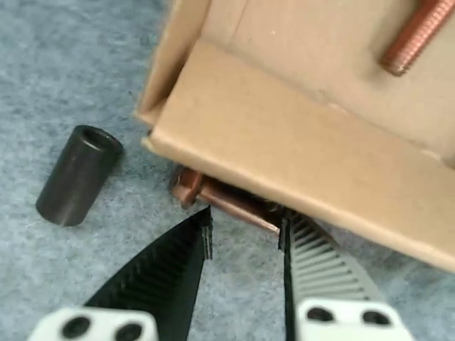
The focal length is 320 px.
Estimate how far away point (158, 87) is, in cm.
7.1
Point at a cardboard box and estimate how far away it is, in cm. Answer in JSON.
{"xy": [298, 149], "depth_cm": 8.3}
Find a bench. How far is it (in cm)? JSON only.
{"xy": [65, 65], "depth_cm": 11.1}
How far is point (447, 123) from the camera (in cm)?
11.9
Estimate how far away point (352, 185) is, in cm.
8.3
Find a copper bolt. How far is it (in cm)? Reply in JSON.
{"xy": [217, 198], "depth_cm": 12.2}
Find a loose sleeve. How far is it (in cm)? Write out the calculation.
Position in the image: (77, 176)
Endpoints: (53, 222), (104, 131)
Size in the image = √((104 - 53)² + (222 - 131)²) = 104 px
True size ≈ 3.7 cm
Depth = focal length · true size / size in the image = 320 · 3.7 / 104 = 11.4 cm
